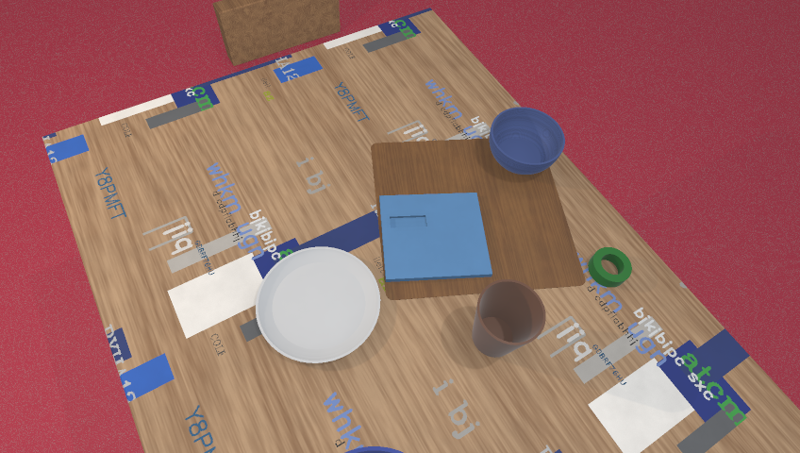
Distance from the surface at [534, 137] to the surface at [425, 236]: 10.4 in
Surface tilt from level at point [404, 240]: 0 deg
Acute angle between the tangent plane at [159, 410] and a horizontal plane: 0 deg
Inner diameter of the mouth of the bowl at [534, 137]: 4.3 in
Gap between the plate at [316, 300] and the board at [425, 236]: 0.5 in
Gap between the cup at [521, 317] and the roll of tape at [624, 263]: 5.6 in
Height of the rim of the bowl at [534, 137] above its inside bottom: 1.9 in
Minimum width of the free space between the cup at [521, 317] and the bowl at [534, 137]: 8.4 in
